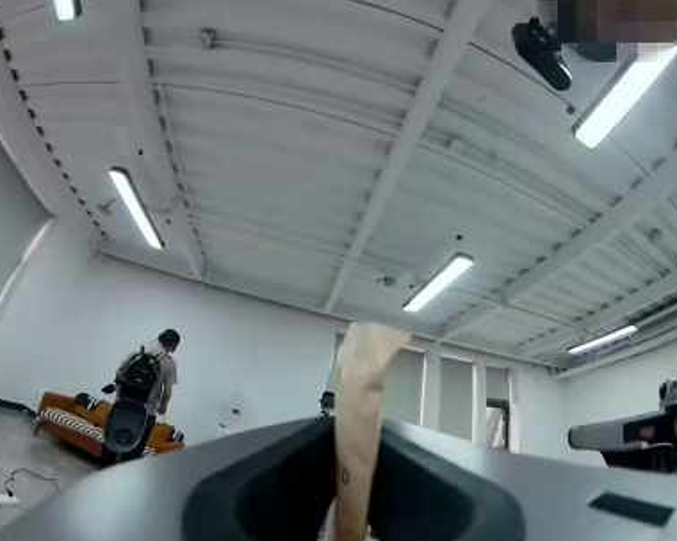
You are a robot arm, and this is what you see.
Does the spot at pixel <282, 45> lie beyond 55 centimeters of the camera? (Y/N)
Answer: Y
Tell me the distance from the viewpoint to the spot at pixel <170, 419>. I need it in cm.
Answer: 273.2 centimeters
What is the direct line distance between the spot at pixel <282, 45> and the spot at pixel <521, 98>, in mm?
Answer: 1452 millimeters
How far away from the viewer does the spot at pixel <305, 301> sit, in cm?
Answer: 379.3 centimeters
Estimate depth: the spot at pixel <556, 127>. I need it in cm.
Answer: 136.4 centimeters
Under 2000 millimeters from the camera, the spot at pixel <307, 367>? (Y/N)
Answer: N
